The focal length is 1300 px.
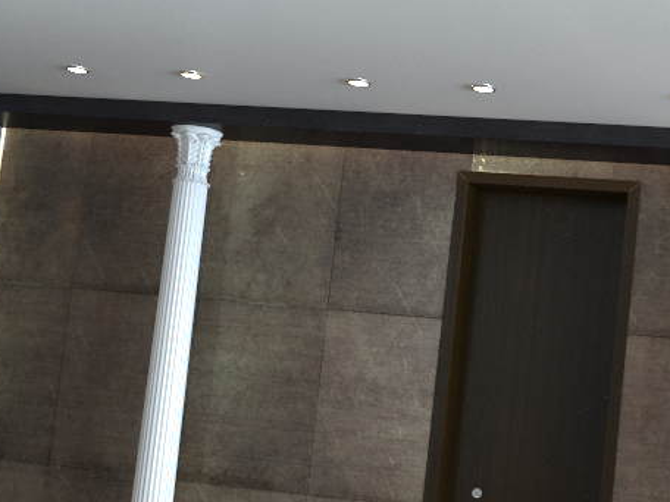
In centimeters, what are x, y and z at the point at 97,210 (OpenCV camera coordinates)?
(-133, -22, 764)

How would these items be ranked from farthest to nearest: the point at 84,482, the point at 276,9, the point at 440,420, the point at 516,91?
the point at 84,482 > the point at 440,420 > the point at 516,91 > the point at 276,9

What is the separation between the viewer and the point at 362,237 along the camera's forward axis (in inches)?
280

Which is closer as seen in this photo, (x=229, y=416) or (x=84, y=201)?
(x=229, y=416)

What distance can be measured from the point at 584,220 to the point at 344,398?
1.61m

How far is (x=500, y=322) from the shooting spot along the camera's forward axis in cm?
705

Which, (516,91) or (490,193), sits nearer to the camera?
(516,91)

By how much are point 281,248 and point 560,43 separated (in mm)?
2535

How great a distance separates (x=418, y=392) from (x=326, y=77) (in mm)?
1778

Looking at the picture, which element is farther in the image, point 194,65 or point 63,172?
point 63,172

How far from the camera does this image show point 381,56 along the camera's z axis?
5.71 meters

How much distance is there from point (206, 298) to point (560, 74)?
2.64 meters

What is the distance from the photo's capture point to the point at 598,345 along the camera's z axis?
685cm

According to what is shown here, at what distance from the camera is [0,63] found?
6761mm

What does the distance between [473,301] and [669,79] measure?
204 cm

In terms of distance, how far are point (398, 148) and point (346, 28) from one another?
1748 millimetres

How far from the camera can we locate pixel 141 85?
22.4 ft

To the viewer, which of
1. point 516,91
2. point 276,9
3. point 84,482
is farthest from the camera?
point 84,482

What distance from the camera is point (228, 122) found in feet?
22.9

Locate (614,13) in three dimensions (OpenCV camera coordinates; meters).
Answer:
(1.02, -0.87, 4.73)

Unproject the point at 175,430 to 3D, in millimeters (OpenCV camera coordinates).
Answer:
(-837, 956, 7011)

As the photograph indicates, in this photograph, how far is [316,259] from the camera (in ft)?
23.6

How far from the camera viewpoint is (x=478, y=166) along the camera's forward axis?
697 centimetres
